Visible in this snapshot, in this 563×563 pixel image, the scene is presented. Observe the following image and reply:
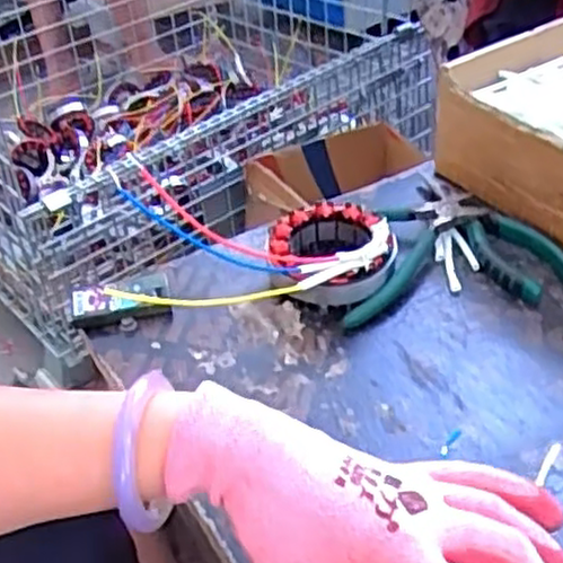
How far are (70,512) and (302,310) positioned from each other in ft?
0.751

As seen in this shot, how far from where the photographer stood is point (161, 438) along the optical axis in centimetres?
33.2

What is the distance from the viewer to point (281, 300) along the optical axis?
54.5 cm

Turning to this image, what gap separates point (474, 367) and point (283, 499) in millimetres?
211

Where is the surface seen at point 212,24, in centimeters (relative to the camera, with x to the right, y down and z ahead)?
(-16.0, -59.2, 185.1)

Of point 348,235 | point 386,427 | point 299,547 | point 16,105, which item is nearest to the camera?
point 299,547

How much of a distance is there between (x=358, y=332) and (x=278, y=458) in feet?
0.674

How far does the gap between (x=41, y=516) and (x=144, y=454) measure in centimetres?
6.1

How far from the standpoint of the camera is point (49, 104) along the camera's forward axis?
5.458 ft

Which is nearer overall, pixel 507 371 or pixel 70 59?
pixel 507 371

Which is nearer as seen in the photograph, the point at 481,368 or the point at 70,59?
the point at 481,368

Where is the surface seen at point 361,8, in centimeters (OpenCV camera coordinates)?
(14.8, -50.9, 151.6)

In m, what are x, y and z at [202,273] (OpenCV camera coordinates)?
(-0.057, -0.006, 0.576)

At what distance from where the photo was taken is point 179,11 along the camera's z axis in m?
1.844

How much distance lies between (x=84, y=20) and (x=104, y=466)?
161.5 cm

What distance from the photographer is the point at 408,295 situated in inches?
21.72

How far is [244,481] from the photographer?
326 millimetres

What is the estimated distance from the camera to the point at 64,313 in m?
1.171

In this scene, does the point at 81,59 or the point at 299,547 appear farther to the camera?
the point at 81,59

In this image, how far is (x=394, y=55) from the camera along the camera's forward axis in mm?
1380

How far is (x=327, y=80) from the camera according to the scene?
1.328 m

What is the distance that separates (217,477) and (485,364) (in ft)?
0.747

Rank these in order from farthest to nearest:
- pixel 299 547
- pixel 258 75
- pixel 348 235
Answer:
pixel 258 75 → pixel 348 235 → pixel 299 547
